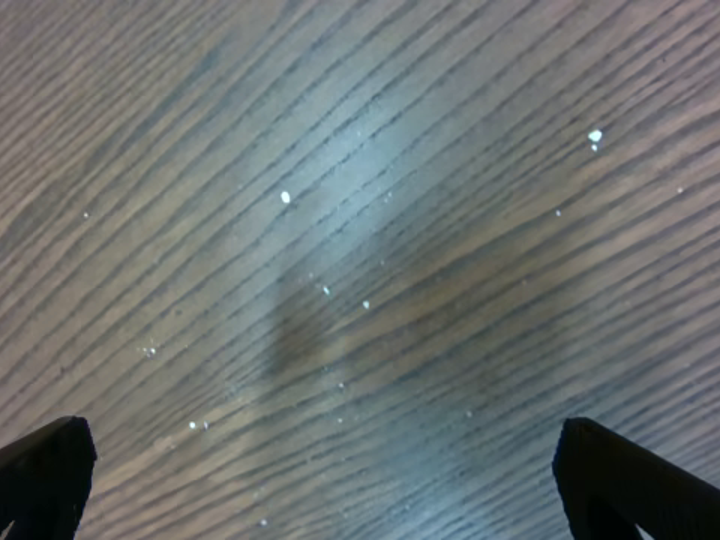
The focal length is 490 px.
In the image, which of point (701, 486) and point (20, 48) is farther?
point (20, 48)

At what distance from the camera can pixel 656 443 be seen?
19.3 cm

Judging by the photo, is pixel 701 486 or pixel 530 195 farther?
pixel 530 195

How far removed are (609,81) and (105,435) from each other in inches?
9.86

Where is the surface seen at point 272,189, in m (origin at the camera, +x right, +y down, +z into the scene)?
(-0.036, -0.032, 0.194)

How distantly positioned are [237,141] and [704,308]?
7.31 inches

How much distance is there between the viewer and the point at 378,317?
0.196 metres

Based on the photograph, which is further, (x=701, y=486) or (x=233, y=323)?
(x=233, y=323)

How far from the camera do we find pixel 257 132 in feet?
0.630

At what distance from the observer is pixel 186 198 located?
197mm

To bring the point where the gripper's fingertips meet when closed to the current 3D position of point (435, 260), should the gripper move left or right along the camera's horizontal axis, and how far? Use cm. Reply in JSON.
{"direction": "right", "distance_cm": 3.7}

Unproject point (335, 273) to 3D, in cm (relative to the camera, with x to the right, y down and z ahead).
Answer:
(-1.0, 0.1, 19.5)

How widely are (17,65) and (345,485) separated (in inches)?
9.03

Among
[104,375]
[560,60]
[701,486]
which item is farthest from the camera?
[104,375]

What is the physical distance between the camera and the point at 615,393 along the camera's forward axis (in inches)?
7.55

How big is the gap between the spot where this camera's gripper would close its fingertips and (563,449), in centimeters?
4.7

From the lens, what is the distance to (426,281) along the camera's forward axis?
0.632ft

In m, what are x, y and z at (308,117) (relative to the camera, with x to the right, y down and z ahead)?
(-0.021, -0.060, 0.190)

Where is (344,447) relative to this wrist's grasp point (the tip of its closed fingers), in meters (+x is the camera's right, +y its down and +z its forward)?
(0.002, 0.039, 0.108)

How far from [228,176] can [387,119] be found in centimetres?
6.7

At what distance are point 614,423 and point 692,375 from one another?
3.2cm

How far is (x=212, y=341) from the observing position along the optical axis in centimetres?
20.2

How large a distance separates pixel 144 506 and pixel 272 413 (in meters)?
0.077

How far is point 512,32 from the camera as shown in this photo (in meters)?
0.181

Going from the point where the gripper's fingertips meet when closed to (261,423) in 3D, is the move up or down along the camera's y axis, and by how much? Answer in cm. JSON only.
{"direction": "down", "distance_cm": 3.1}

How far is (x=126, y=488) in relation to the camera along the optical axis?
8.35 inches

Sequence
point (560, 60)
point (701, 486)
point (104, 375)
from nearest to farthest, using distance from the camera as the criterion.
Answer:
point (701, 486) → point (560, 60) → point (104, 375)
